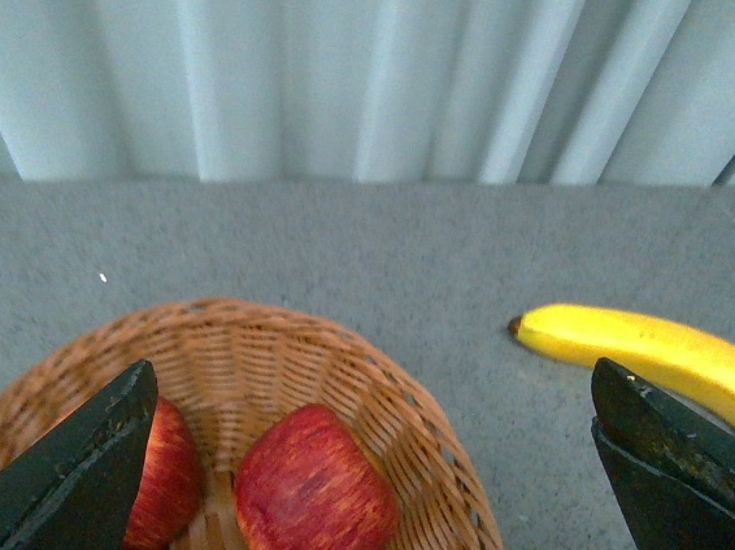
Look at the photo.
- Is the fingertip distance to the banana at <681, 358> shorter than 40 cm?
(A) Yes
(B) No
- A
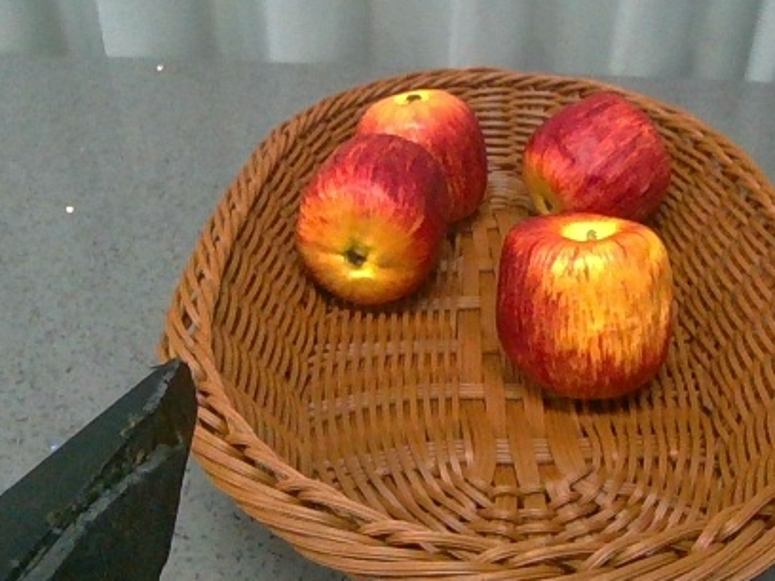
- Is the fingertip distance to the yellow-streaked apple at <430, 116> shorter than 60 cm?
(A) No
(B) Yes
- B
